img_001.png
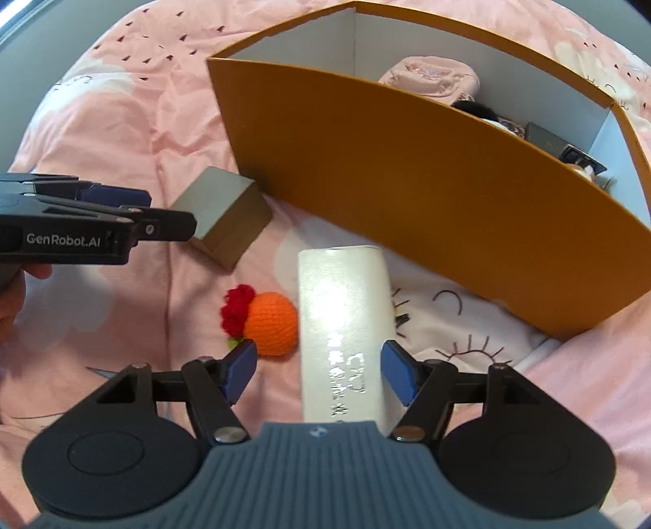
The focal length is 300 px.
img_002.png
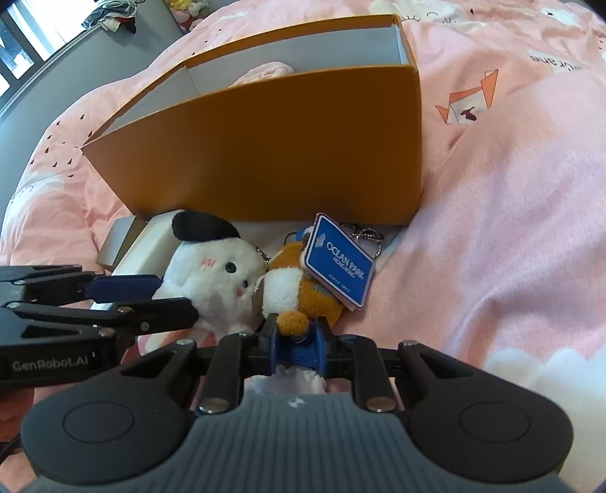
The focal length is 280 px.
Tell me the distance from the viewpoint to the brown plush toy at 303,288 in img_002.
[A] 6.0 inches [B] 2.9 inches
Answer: A
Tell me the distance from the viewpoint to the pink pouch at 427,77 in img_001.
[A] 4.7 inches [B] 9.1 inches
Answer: B
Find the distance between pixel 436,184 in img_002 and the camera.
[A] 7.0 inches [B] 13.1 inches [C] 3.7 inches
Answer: A
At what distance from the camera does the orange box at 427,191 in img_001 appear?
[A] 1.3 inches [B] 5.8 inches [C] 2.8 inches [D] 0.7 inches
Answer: B
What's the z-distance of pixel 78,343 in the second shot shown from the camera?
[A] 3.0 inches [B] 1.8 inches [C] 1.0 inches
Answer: A
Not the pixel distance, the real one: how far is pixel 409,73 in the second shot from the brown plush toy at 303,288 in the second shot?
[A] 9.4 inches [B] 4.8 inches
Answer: B
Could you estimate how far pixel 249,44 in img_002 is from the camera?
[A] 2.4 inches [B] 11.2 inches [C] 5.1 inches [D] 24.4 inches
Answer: B
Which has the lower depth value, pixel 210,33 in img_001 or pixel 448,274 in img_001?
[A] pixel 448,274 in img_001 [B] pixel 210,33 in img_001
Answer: A
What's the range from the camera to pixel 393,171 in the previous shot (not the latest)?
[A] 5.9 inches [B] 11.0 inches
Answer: A
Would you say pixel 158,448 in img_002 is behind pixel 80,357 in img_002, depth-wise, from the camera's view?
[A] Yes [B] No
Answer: B
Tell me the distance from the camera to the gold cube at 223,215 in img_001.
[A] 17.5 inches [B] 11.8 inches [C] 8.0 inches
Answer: C
